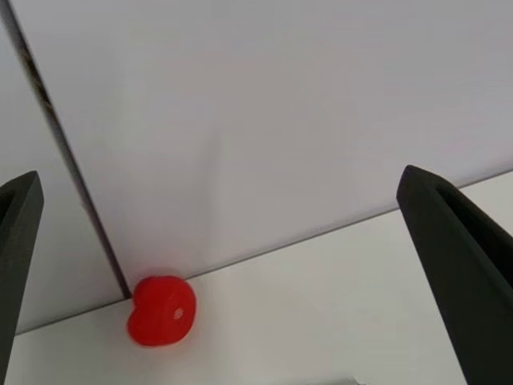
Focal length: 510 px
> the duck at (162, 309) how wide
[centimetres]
Around 4.3cm
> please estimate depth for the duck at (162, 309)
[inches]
Around 13.6in
